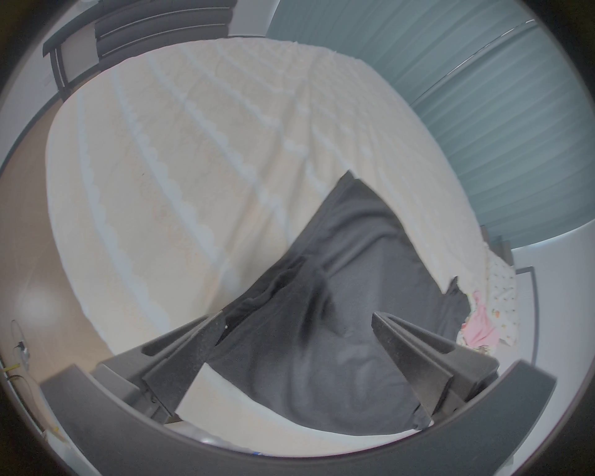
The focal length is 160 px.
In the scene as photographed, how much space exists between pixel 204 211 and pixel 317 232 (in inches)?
4.78

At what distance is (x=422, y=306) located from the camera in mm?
245

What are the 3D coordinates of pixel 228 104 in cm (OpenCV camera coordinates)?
(-9.9, -19.4, 18.1)

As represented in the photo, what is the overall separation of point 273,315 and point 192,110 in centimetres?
27.0

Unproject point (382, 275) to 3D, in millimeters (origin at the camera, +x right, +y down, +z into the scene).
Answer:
(122, 53, 210)

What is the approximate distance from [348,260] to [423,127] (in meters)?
1.071

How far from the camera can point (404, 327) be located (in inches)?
2.60

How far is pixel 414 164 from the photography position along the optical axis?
385 millimetres

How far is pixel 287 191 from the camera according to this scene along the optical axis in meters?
0.180

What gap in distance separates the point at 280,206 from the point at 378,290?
170 millimetres

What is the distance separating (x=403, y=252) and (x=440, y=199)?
15.43 inches

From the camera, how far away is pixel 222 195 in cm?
15.3

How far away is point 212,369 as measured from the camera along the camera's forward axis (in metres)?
0.110

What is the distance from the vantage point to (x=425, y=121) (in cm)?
87.5

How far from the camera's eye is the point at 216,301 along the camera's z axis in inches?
5.07

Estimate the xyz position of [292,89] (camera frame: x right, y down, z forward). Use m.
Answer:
(-0.008, -0.281, 0.237)

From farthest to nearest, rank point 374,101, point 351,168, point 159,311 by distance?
point 374,101, point 351,168, point 159,311

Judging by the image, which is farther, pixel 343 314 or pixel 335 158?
pixel 335 158

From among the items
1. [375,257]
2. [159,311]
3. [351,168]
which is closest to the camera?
[159,311]

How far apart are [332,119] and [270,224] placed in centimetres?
25.4

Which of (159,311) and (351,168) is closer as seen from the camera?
(159,311)

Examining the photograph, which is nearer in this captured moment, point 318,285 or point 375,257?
point 318,285

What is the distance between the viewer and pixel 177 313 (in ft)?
0.370
